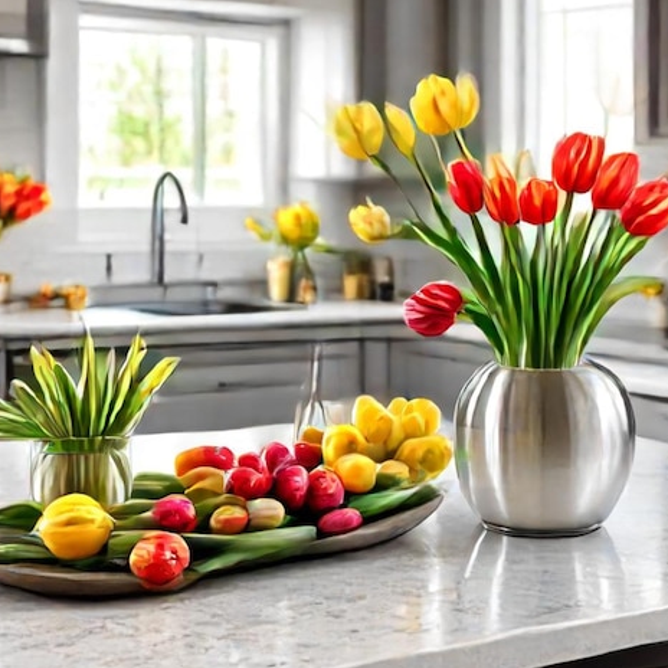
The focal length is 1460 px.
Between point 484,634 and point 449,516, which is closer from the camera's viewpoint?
point 484,634

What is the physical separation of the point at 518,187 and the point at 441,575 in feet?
1.56

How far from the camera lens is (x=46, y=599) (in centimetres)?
151

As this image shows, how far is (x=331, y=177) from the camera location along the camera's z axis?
17.2ft

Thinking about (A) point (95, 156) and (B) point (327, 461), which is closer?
(B) point (327, 461)

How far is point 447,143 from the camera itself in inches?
203

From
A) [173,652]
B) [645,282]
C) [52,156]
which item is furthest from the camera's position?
[52,156]

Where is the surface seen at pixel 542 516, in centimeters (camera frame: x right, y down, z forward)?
(25, 22, 179)

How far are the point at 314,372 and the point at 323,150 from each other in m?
3.24

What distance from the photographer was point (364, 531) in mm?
1701

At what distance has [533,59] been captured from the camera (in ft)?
16.6

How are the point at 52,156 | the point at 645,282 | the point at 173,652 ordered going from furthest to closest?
the point at 52,156
the point at 645,282
the point at 173,652

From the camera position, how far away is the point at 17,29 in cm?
452

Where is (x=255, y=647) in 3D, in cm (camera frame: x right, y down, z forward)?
(-7, 29, 134)

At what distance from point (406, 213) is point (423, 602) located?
3.93 meters

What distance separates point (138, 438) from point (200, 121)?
3.02m

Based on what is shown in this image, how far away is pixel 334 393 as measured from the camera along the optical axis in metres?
4.75

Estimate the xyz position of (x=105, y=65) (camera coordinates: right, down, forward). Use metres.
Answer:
(-0.81, -0.95, 5.14)

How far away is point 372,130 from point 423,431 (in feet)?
1.42

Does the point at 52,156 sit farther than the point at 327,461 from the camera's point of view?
Yes

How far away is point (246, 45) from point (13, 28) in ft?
3.72

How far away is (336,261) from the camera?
5546mm
